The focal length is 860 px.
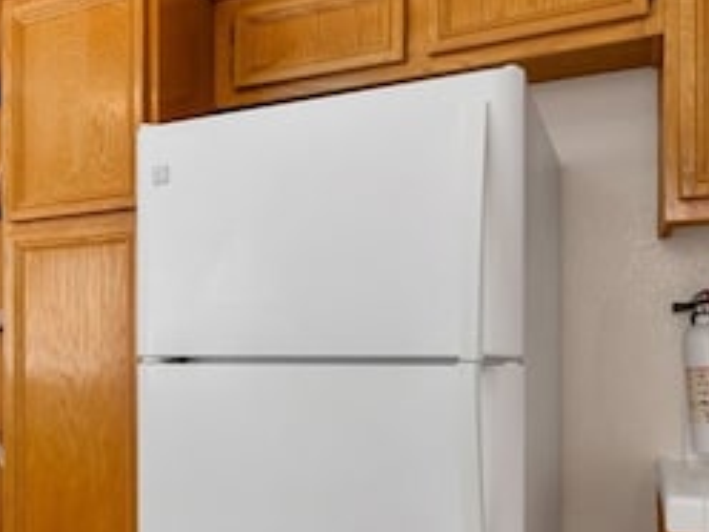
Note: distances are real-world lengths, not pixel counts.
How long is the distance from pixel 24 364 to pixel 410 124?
1.11m

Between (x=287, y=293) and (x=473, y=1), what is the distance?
2.95ft

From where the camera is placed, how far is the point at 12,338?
205 cm

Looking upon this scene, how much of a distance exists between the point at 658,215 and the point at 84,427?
140 centimetres

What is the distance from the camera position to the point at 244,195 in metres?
1.71

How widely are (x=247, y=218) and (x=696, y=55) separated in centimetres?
98

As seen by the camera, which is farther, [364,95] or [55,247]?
[55,247]

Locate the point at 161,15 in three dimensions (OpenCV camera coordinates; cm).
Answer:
(-46, -58, 204)

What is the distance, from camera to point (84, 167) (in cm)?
202

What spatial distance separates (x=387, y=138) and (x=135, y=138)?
65cm

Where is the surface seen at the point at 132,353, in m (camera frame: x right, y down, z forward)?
(-0.51, 0.20, 1.94)

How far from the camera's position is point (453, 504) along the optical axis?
1.51m

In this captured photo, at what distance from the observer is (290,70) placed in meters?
2.28

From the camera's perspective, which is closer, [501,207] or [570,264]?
[501,207]

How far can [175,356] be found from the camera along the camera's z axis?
1726 millimetres

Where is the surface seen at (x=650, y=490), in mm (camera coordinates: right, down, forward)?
(674, 540, 2194)

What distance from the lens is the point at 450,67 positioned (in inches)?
85.9

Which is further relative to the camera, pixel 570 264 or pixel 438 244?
pixel 570 264

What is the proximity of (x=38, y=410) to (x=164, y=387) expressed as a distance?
1.60ft

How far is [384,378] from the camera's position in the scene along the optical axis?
5.16 feet

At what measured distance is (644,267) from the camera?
2.24 metres
